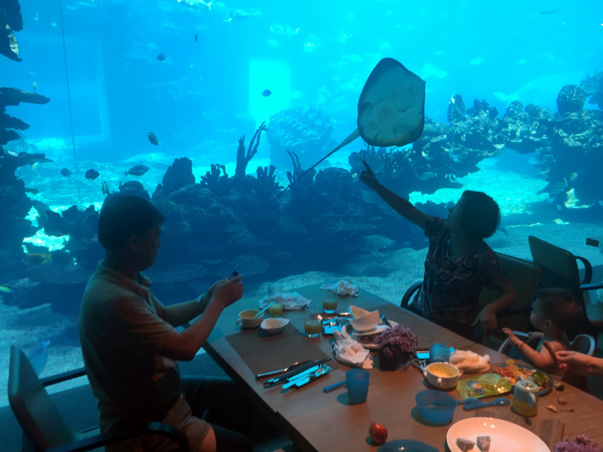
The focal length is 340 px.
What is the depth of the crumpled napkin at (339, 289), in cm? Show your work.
Edge pixels: (320, 287), (358, 288)
Actual size across the view ≈ 29.4 cm
Apparent size = √((358 - 320)² + (288 - 287)²) = 38 px
Depth = focal length × actual size / apparent size = 340 × 29.4 / 38 = 263.1 cm
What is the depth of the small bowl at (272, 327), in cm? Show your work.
Edge pixels: (260, 324), (287, 324)
Actual size across the view ≈ 16.9 cm
Apparent size = 287 - 260 = 27 px
Depth = focal length × actual size / apparent size = 340 × 16.9 / 27 = 212.8 cm
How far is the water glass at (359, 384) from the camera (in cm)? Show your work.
Edge pixels: (357, 368), (357, 404)
Actual size across the view ≈ 15.2 cm
Apparent size = 404 - 368 = 36 px
Depth = focal length × actual size / apparent size = 340 × 15.2 / 36 = 143.6 cm
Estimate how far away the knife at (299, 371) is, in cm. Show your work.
Edge pixels: (268, 386), (326, 358)
Actual size across the view ≈ 31.0 cm
Apparent size = √((326 - 268)² + (386 - 358)²) = 64 px
Depth = focal length × actual size / apparent size = 340 × 31.0 / 64 = 164.7 cm
